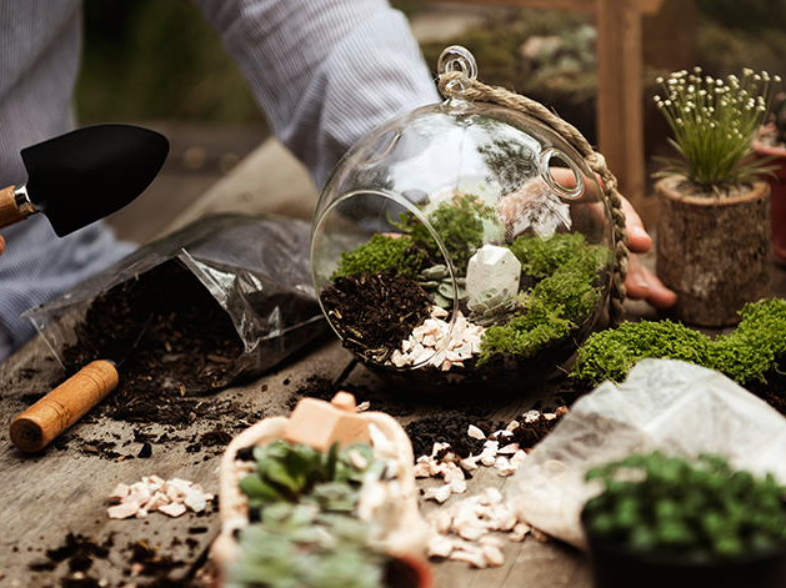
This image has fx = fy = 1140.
[request] Estimate how far the braided rope hanger near (575, 139) lies from the black garden trowel near (74, 179) in the physical scene. Measure in centimeters.
[reply] Straight-line distance, the black garden trowel near (74, 179) to the braided rope hanger near (575, 139): 32.2 cm.
[request] Find the distance between the braided rope hanger near (575, 139) and the camera. Measure in centimeters.
[reply] Measured from the camera, the braided rope hanger near (575, 139) is 73.7 cm away.
[request] Looking from the camera, how much further away is the clear plastic bag of soil near (195, 305) than the black garden trowel near (74, 179)? Measure in centimeters.
[reply] Taking the black garden trowel near (74, 179) as the reference, the clear plastic bag of soil near (195, 305) is farther away by 11.1 cm.
[request] Is the plastic bag near (229, 275) located more distant from the camera compared to the round glass terrarium near (461, 245)?
[reply] Yes.
[request] Which is farther out, the spot at (499, 9) or the spot at (125, 403)?
[reply] Of the spot at (499, 9) and the spot at (125, 403), the one with the larger depth is the spot at (499, 9).
[request] Give the depth of the spot at (340, 504) relative to the camera. Measure in centimeters.
[reply] The depth of the spot at (340, 504) is 55.5 cm.
